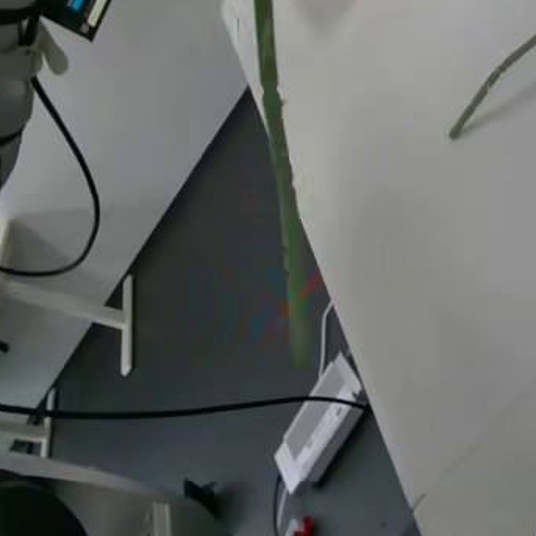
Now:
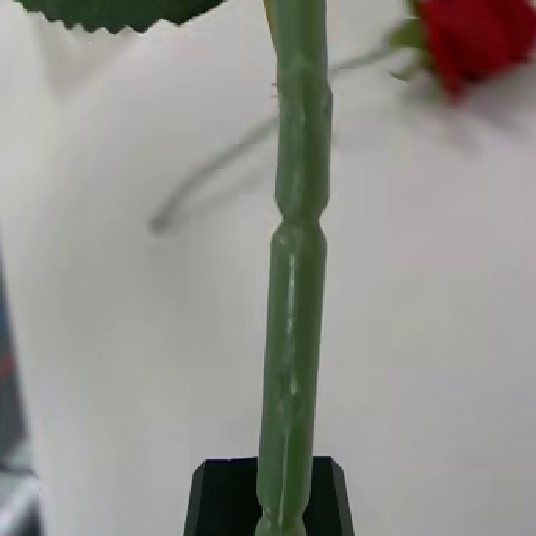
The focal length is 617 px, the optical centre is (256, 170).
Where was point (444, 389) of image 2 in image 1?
out of view
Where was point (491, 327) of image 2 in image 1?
out of view
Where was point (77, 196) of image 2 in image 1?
[360, 121]
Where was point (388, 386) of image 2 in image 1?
out of view
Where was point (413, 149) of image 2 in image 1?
out of view
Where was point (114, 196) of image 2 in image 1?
[401, 113]
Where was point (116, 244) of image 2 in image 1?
[412, 160]
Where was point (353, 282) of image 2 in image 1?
out of view
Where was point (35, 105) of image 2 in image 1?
[299, 46]
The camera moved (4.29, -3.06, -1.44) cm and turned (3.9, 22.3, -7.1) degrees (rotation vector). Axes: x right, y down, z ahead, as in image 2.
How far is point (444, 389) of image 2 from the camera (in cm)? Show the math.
Match in image 1: out of view, so can't triangulate
Depth: about 28.5 cm
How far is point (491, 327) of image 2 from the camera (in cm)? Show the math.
Match in image 1: out of view, so can't triangulate
Depth: about 28.6 cm
